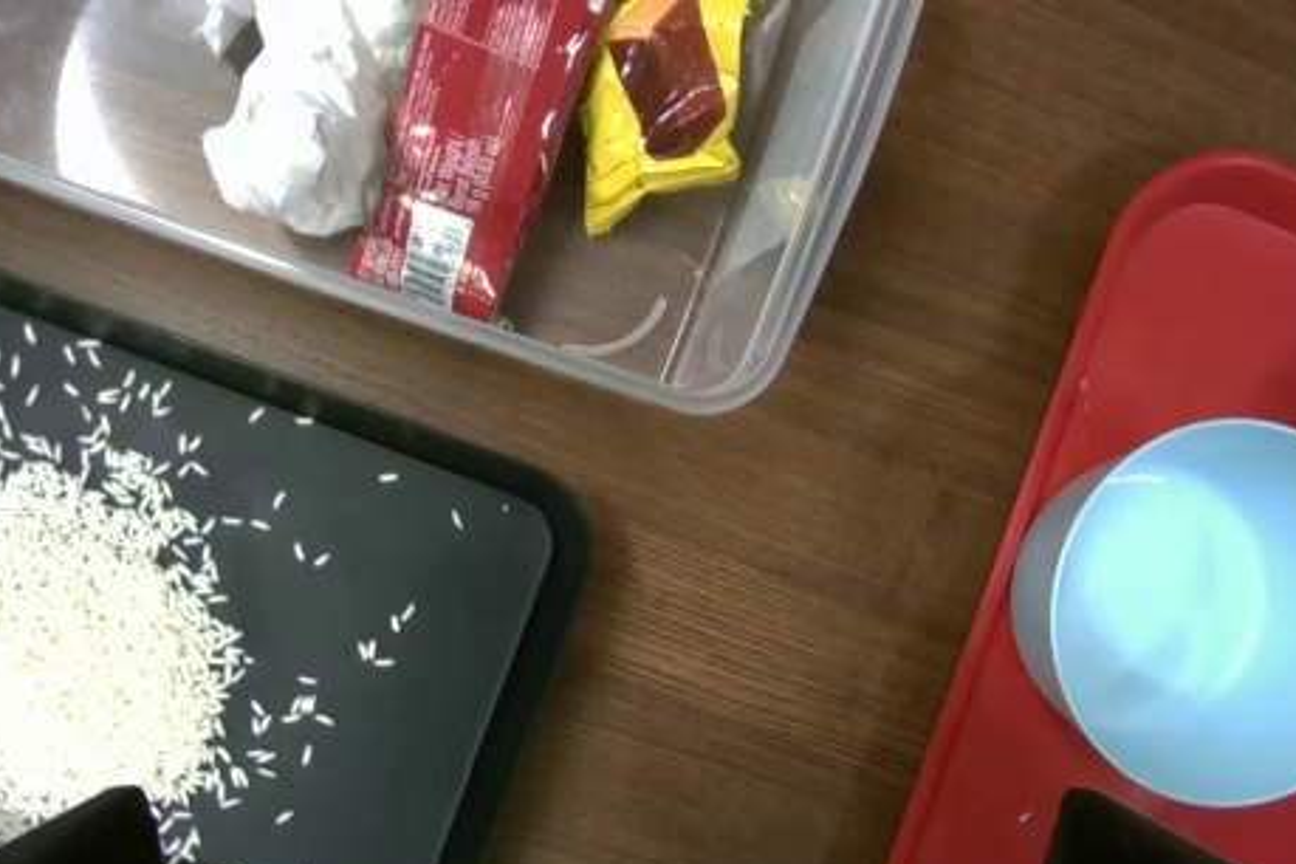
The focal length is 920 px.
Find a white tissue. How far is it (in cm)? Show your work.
Location: (292, 153)
Edges: (240, 90), (384, 122)
Apparent size = √((384 − 240)² + (122 − 90)²) = 148 px
Actual size ≈ 3.9 cm
Depth = focal length × actual size ÷ apparent size = 920 × 3.9 ÷ 148 = 24.2 cm
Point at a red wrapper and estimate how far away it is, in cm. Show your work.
Location: (501, 60)
Edges: (395, 112), (551, 163)
Apparent size = √((551 − 395)² + (163 − 112)²) = 164 px
Actual size ≈ 4.6 cm
Depth = focal length × actual size ÷ apparent size = 920 × 4.6 ÷ 164 = 25.8 cm
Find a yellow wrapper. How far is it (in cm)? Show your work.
Location: (670, 66)
Edges: (585, 117), (735, 117)
Apparent size = 735 − 585 = 150 px
Actual size ≈ 4.5 cm
Depth = focal length × actual size ÷ apparent size = 920 × 4.5 ÷ 150 = 27.6 cm
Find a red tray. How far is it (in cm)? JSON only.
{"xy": [1291, 309], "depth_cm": 32.7}
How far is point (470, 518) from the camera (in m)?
0.297
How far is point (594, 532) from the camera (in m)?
0.305
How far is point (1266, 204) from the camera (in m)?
0.319
